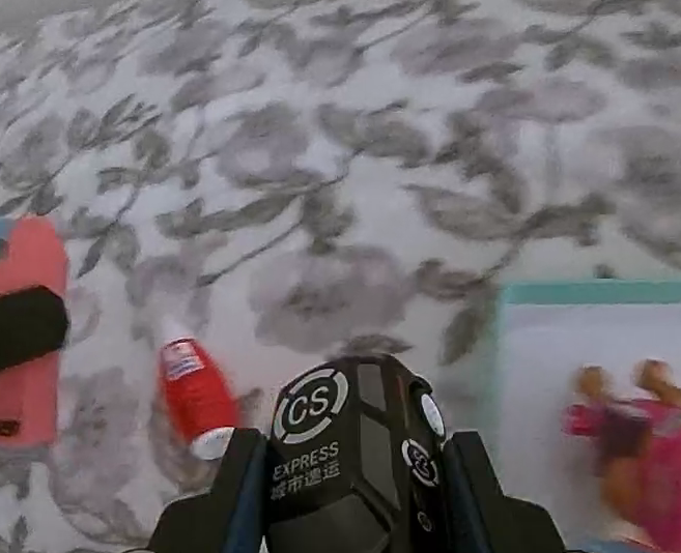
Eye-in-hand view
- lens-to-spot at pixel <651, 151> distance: 280 millimeters
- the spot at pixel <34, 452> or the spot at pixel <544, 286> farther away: The spot at pixel <34, 452>
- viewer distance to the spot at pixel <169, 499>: 255 millimeters
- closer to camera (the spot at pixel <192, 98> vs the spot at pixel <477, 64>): The spot at pixel <477, 64>
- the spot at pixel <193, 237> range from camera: 337 millimeters
